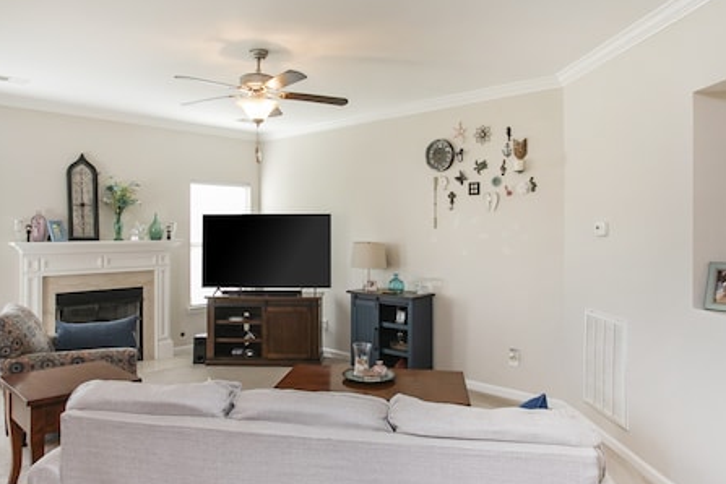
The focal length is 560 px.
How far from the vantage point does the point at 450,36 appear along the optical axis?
3.46 m

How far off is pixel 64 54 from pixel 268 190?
337 cm

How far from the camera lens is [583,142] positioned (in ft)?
13.4

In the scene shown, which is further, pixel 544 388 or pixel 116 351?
pixel 544 388

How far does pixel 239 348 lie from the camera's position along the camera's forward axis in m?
5.96

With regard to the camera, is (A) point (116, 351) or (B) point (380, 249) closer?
(A) point (116, 351)

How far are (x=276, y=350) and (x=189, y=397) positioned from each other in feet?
12.7

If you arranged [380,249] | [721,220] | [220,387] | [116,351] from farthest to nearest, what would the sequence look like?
1. [380,249]
2. [116,351]
3. [721,220]
4. [220,387]

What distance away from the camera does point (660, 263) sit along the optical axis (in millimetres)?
3230

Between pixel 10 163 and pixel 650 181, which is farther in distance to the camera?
pixel 10 163

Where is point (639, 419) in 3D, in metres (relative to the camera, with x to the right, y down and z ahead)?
(1.66, 1.07, 3.44)

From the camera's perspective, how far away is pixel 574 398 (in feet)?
14.1

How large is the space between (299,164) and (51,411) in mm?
4189

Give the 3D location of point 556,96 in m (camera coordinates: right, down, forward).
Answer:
(1.55, -1.17, 4.48)

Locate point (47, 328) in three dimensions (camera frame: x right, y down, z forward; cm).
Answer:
(-297, 81, 518)

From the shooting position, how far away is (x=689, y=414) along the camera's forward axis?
9.82 ft

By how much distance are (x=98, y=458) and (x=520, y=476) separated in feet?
4.68

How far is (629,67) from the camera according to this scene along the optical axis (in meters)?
3.48

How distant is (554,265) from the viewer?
4567mm

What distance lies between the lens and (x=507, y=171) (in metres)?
4.79

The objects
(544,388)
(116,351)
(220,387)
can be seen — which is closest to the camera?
(220,387)

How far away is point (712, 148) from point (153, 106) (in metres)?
4.69

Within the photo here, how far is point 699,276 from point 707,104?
90cm
